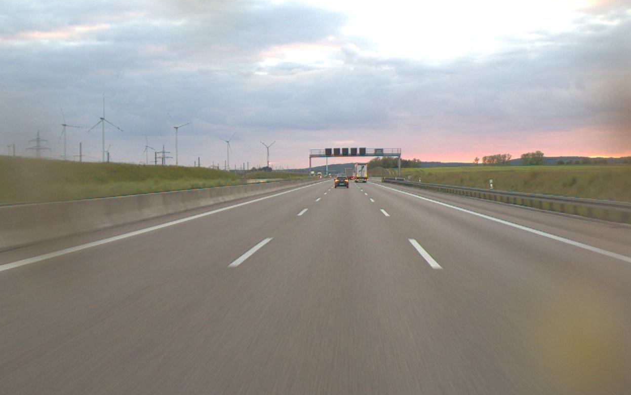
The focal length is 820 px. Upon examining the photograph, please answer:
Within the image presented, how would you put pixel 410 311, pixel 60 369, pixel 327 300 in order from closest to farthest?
1. pixel 60 369
2. pixel 410 311
3. pixel 327 300

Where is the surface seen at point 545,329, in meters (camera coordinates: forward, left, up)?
(8.05, -2.29, -1.25)

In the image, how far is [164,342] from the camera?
24.7 ft

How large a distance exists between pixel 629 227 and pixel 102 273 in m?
17.2

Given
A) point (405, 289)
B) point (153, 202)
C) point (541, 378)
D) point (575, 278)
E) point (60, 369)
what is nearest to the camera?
point (541, 378)

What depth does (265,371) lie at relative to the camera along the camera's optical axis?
20.9 feet

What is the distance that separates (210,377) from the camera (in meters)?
6.28

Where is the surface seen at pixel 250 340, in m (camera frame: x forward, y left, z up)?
(7.67, 0.59, -1.26)

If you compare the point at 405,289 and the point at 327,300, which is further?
the point at 405,289

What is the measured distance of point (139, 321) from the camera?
8.67 metres

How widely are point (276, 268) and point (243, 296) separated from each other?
3.04 meters

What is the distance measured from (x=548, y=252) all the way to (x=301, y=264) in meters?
5.46

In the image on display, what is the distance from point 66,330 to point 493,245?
11554 mm

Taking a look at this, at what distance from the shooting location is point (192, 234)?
21232 millimetres

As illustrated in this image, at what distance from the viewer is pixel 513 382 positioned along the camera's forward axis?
6008mm

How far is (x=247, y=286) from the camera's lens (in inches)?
444

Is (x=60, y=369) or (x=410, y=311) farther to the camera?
(x=410, y=311)

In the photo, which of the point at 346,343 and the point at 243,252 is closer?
the point at 346,343

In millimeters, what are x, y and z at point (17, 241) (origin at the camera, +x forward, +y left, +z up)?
(16997, 5996, -833)

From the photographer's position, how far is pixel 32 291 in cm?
1087

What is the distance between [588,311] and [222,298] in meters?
4.37

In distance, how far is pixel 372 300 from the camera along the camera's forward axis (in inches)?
394

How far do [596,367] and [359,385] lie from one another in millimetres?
1993
